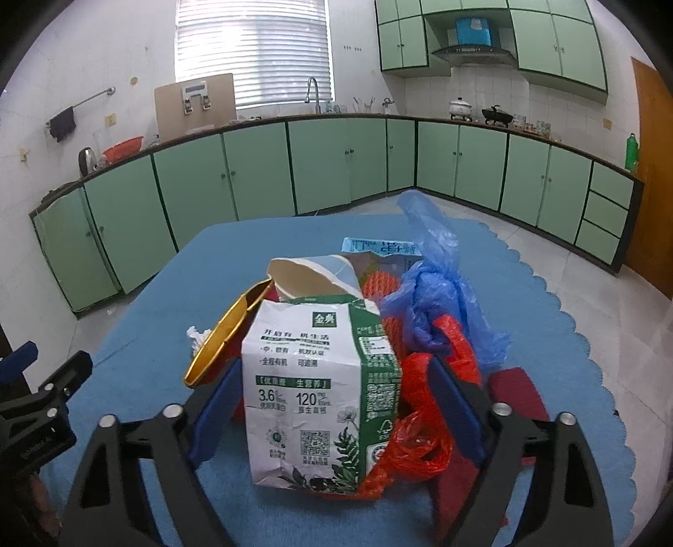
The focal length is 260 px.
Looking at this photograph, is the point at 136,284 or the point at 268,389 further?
the point at 136,284

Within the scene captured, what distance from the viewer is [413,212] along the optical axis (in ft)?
0.703

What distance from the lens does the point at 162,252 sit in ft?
4.271

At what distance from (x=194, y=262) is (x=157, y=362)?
21.5cm

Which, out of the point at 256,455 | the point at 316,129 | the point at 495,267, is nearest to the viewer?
the point at 256,455

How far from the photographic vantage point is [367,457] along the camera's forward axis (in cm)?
9.9

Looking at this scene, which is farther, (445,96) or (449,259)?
(445,96)

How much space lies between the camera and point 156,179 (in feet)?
3.623

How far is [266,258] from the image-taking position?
0.368m

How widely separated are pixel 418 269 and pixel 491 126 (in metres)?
2.216

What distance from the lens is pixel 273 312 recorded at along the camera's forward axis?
148mm

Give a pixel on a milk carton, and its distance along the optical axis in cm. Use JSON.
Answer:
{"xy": [315, 391], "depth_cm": 10.6}

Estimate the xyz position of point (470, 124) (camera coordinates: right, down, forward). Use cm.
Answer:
(113.9, -138.5, 167.4)

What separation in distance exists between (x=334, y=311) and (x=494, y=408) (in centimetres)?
10.7

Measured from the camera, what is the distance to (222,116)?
1332mm

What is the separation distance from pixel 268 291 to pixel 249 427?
93 mm

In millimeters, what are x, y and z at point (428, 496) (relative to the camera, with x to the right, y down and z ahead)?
(57, 131, 114)

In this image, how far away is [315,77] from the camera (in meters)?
1.811
